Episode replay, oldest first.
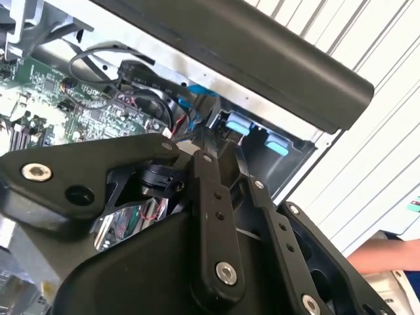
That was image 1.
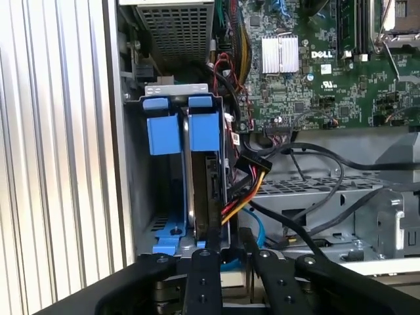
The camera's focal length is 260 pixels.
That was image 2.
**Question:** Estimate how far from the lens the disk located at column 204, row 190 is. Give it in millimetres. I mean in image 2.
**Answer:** ~194 millimeters

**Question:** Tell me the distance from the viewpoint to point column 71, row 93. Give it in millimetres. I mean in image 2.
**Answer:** ~328 millimeters

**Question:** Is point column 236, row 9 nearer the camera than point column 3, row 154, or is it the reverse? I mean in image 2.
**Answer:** point column 236, row 9

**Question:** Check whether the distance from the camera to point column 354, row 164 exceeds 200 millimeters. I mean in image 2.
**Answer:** yes

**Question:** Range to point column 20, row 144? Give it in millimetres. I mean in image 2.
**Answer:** ~332 millimeters

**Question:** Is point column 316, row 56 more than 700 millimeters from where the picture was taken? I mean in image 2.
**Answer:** no

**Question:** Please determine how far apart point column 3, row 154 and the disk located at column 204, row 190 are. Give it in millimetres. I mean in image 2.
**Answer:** ~300 millimeters

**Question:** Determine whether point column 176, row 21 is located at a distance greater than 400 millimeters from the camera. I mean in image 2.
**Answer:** no

